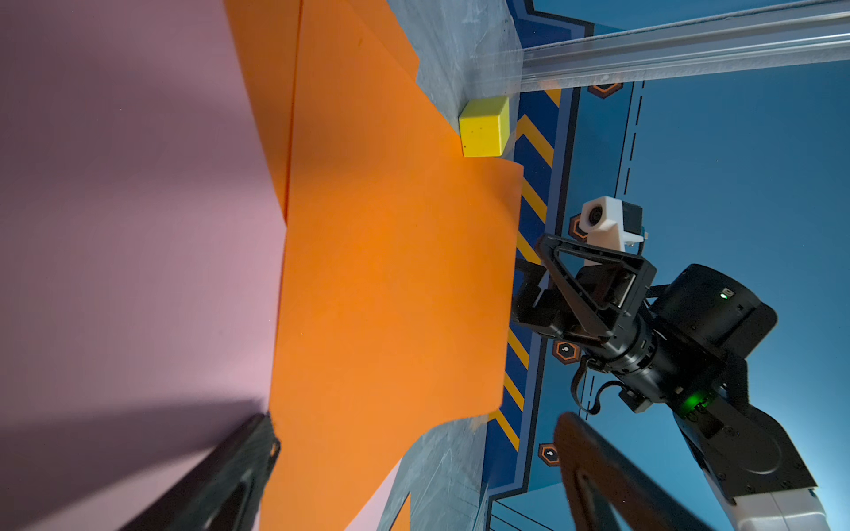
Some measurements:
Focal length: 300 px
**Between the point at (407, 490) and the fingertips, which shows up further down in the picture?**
In the picture, the point at (407, 490) appears further down.

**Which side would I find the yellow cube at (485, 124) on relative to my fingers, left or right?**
The side of the gripper that the yellow cube at (485, 124) is on is the right.

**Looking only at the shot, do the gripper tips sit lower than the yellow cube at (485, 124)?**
Yes.

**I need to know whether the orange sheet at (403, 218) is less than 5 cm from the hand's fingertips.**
No

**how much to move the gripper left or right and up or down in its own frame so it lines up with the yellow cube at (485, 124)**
Aligning the claw with the yellow cube at (485, 124) in gripper coordinates takes 4.9 cm to the right and 7.4 cm up.

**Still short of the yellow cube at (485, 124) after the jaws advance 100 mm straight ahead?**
Yes

